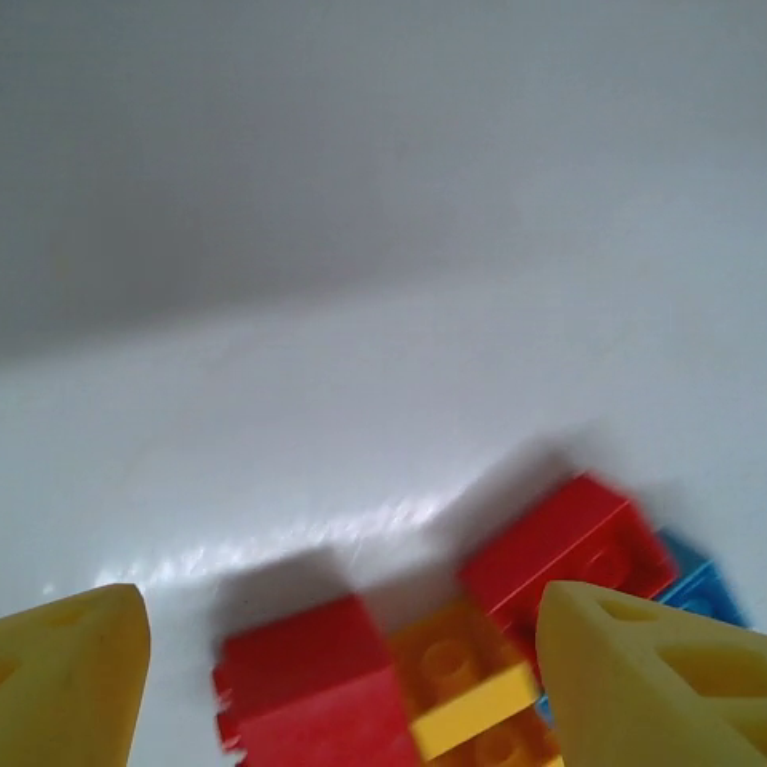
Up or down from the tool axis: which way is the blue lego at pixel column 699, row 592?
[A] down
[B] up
[A] down
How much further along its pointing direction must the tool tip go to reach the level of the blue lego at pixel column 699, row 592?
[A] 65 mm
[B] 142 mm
[A] 65 mm
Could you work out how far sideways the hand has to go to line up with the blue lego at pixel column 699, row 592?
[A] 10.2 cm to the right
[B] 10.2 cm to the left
[A] 10.2 cm to the right
